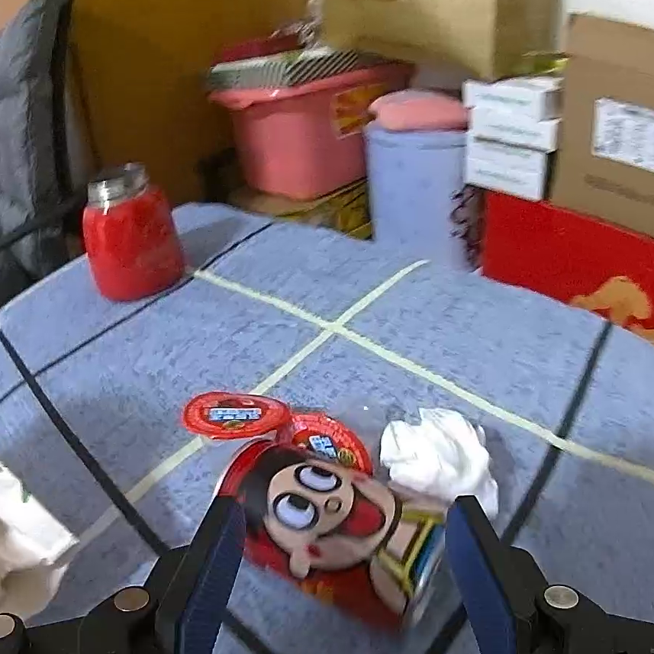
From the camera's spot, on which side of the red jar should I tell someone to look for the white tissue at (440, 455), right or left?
right

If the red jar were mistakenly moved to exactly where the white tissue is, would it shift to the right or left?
right

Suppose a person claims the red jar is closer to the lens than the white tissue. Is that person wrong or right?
wrong

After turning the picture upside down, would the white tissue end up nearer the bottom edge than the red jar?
no

